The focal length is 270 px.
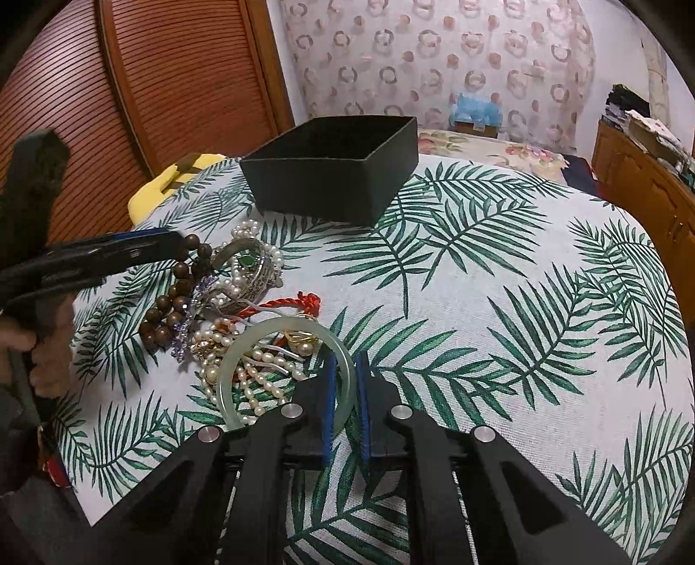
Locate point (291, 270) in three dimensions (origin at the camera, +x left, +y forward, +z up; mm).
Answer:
(38, 185, 16)

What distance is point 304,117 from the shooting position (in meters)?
1.958

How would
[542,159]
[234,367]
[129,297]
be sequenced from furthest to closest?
[542,159] → [129,297] → [234,367]

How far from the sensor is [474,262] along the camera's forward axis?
0.163m

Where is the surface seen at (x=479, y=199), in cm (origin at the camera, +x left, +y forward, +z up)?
(-11.9, 20.7, 8.3)

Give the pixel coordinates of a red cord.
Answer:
[296,302]

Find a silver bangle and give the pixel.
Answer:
(248, 265)

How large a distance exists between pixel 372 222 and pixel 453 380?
12.9cm

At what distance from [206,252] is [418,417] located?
191 millimetres

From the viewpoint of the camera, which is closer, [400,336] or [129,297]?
[400,336]

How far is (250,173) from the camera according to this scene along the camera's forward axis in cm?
21.2

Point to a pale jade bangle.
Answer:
(282, 326)

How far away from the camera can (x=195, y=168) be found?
61.0 centimetres

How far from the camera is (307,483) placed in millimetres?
97

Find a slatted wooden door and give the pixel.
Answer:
[174, 87]

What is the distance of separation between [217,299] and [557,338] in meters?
0.214

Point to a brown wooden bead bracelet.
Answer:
(174,300)

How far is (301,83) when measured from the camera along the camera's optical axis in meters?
1.706

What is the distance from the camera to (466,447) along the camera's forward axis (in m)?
0.065

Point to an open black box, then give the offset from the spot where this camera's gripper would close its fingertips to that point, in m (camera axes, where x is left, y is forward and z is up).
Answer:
(335, 170), offset (0.009, 0.043, 0.122)

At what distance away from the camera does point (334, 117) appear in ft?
0.842

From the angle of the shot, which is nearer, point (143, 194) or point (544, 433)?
point (544, 433)

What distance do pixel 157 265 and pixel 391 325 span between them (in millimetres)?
241
